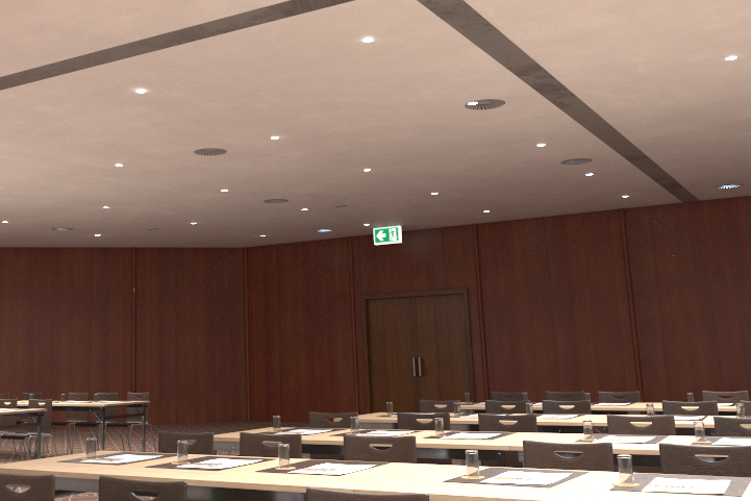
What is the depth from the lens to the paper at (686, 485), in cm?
365.5
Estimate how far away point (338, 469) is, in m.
4.49
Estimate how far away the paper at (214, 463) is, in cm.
485.1
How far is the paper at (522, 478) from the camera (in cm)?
400.2
